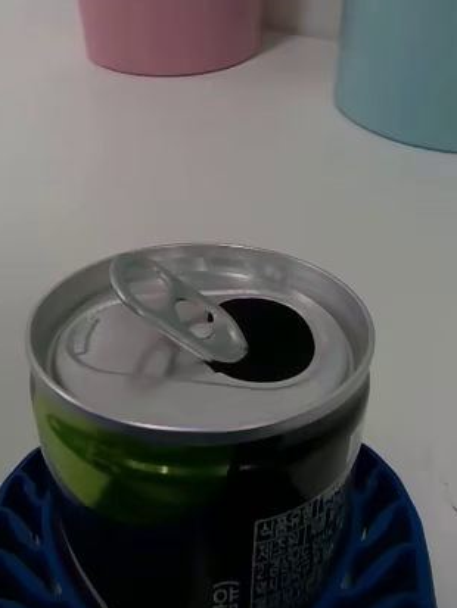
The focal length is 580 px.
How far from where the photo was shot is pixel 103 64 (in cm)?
43.8

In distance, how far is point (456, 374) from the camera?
0.729ft

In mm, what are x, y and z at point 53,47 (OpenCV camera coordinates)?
(-153, -225, 482)

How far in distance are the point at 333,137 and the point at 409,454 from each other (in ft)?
0.73

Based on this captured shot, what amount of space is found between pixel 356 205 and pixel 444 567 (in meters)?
0.18

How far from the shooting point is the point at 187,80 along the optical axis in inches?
16.74

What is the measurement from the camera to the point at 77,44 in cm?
48.5

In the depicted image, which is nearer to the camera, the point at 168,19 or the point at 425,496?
the point at 425,496

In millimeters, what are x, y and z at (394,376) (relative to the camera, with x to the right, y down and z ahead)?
(61, 26, 221)

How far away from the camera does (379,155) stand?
343 millimetres

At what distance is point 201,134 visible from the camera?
0.36 m

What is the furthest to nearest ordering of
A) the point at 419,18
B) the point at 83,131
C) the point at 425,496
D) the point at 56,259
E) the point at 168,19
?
the point at 168,19 > the point at 83,131 > the point at 419,18 > the point at 56,259 > the point at 425,496

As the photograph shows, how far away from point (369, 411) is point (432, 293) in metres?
0.07

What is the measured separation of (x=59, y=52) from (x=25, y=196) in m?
0.23

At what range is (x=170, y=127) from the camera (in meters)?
0.37

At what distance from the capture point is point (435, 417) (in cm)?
20.8

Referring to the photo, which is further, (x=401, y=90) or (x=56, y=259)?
(x=401, y=90)

